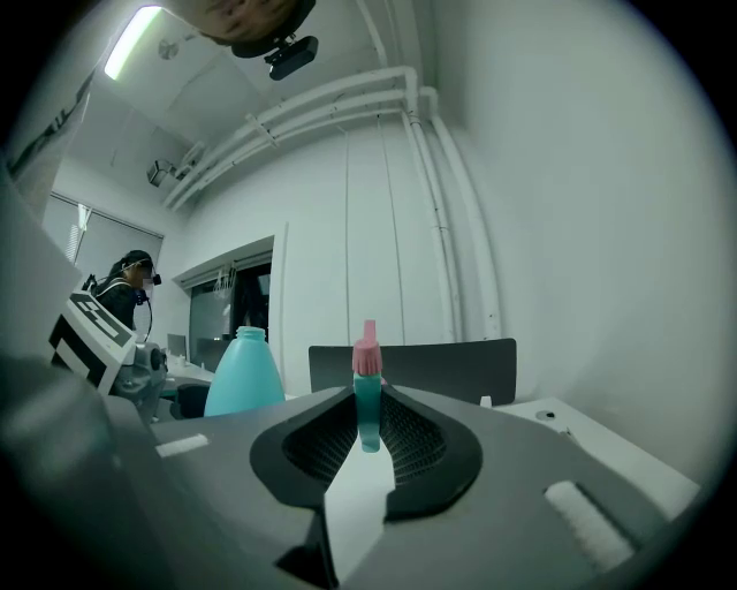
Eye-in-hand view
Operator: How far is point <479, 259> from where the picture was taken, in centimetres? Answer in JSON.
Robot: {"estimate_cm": 74.3}
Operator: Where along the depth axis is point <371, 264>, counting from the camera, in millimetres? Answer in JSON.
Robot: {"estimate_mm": 946}
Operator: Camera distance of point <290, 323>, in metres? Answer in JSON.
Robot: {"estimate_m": 1.003}
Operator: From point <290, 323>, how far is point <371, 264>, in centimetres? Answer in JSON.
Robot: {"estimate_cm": 60.1}
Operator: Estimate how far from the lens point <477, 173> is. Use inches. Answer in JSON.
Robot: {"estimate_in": 33.0}
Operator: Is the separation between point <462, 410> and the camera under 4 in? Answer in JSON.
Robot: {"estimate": true}
